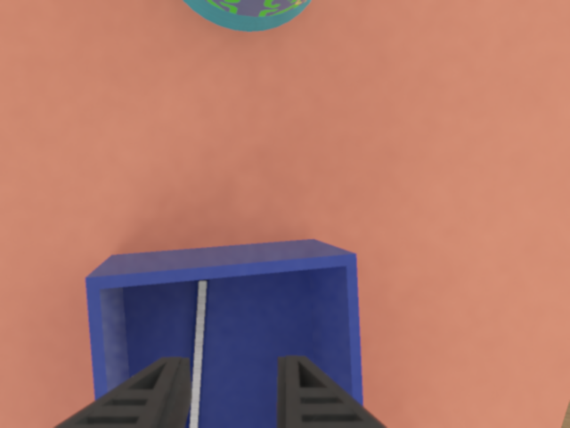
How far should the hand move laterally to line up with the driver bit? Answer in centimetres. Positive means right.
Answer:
-2
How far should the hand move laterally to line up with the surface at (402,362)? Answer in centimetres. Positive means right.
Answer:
6
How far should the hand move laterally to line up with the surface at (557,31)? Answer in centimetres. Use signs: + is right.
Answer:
13
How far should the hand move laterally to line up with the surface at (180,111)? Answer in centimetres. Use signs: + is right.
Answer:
-3
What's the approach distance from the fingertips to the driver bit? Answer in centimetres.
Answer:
6
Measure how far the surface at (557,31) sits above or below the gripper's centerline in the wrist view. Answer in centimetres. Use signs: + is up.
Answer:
7
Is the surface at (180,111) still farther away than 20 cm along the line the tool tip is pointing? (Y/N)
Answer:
N.
